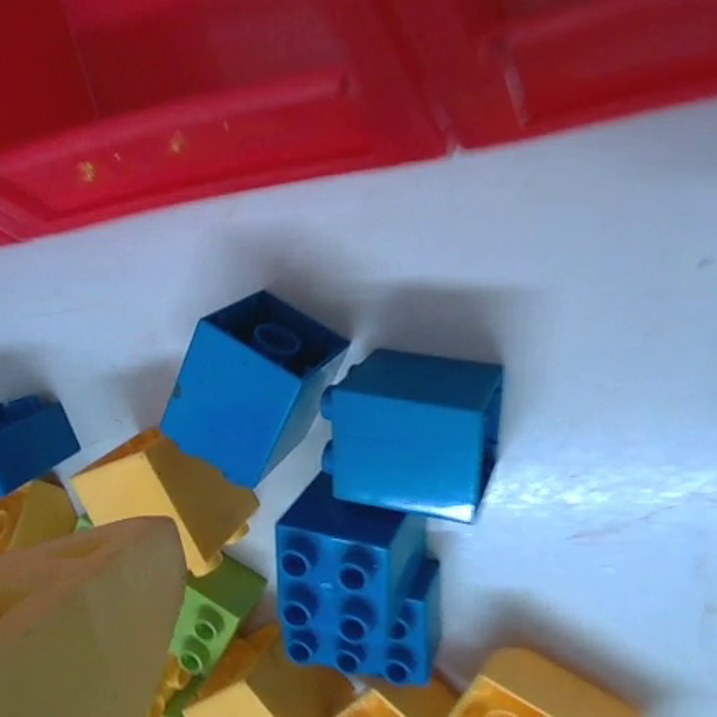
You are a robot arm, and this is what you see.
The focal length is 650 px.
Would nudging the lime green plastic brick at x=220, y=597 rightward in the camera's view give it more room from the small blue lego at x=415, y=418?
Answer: no
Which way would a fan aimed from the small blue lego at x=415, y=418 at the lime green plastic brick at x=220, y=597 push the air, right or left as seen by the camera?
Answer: left
